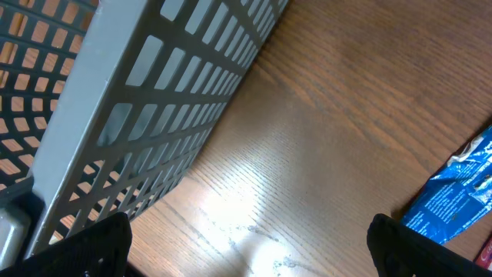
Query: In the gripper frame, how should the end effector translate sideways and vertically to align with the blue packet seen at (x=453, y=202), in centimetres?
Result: 23.0cm to the right, 11.3cm down
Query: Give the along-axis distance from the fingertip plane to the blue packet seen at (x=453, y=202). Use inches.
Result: 5.7in
